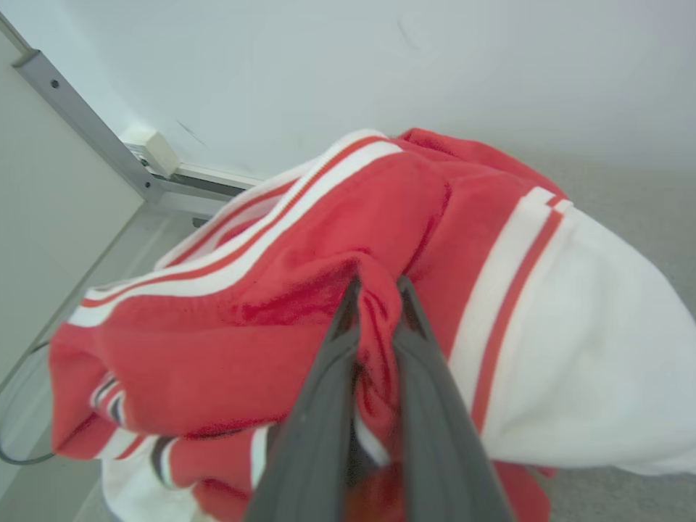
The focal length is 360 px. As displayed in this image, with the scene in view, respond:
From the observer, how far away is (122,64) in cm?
59.8

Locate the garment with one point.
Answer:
(236, 348)

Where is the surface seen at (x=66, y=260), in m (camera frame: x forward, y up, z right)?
(0.665, 0.000, -0.513)

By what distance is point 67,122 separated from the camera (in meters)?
0.61

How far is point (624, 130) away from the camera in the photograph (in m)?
0.33

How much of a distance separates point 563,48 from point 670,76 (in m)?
0.10

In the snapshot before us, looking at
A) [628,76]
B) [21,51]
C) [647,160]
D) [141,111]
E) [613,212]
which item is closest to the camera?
[613,212]

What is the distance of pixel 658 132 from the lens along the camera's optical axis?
32.0 cm

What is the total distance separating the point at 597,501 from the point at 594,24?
1.171 feet

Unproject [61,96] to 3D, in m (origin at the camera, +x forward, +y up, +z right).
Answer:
(0.584, 0.262, -0.456)

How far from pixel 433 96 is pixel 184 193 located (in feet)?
1.95

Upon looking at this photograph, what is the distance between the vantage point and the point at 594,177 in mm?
235

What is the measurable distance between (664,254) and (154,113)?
2.527 ft

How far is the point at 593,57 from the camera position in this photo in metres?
0.30

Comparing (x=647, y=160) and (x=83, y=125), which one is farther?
(x=83, y=125)

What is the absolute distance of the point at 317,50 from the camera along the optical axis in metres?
0.43

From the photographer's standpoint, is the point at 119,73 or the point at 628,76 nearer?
the point at 628,76

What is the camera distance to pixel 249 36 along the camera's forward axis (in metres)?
0.45
